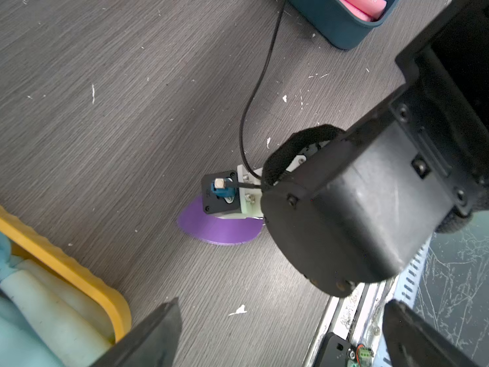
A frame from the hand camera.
What's the forward offset of the dark teal storage box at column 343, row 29 from the fingertips along the tool axis?
a. 148mm
b. 230mm
c. 554mm
d. 357mm
d
In this wrist-cam shot, is the dark teal storage box on the left or the right side of the fingers?
a. left
b. right
b
